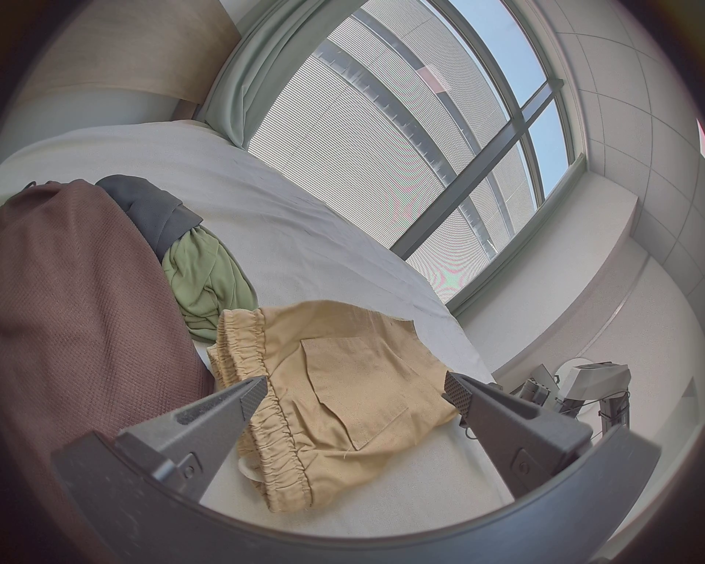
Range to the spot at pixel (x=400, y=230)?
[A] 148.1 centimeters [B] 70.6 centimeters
A
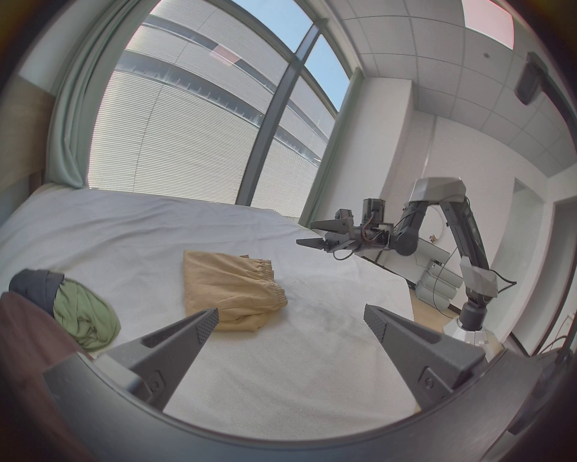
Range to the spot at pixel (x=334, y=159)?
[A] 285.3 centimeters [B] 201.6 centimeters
B
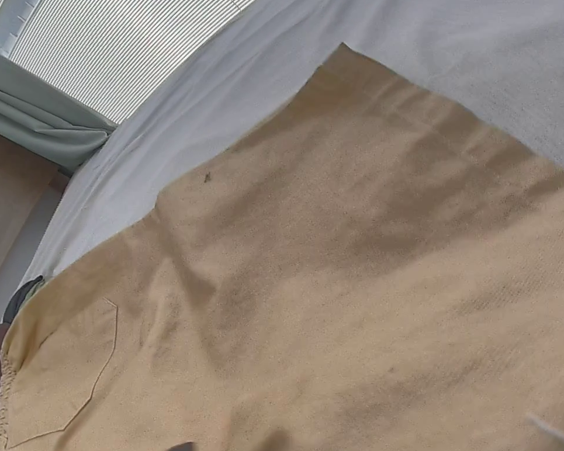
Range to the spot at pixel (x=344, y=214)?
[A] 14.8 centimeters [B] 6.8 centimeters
A
